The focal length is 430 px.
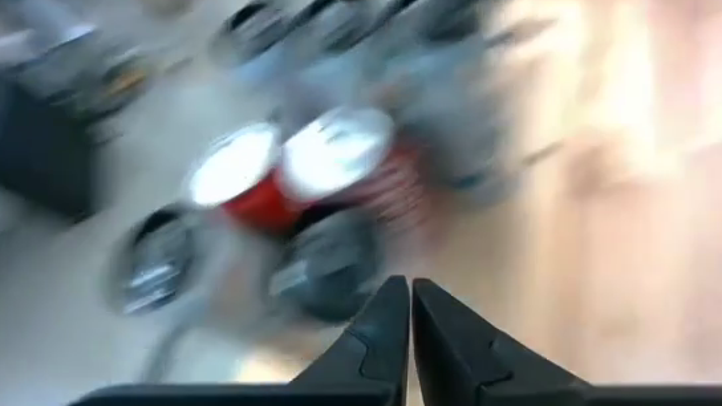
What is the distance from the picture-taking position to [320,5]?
0.792ft

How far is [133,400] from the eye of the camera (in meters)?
0.034

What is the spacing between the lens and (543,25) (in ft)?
1.846

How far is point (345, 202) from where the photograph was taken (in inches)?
8.91

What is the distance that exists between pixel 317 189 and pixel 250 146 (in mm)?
62

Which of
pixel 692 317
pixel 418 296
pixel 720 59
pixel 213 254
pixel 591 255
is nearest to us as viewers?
pixel 418 296

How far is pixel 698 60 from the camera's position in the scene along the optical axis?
46.0cm

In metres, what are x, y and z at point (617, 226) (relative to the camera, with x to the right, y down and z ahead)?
(0.251, 0.023, 0.412)

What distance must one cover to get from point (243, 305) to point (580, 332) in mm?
317

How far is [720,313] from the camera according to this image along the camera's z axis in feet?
1.139

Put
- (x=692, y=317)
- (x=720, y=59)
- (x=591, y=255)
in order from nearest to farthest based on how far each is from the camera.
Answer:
(x=692, y=317)
(x=591, y=255)
(x=720, y=59)

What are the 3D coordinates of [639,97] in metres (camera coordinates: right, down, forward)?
(0.306, -0.116, 0.467)

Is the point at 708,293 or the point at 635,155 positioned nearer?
the point at 708,293

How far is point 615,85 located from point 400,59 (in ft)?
1.248

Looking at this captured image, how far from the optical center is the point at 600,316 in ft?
1.250

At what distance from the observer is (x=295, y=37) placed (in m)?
0.238

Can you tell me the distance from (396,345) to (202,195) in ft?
0.707

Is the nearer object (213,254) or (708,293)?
(213,254)

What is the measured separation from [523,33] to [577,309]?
0.369 metres

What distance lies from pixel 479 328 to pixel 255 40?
0.752 feet

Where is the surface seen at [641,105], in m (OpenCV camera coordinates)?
(0.305, -0.106, 0.461)

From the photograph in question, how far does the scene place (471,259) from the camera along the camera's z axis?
45.4 centimetres
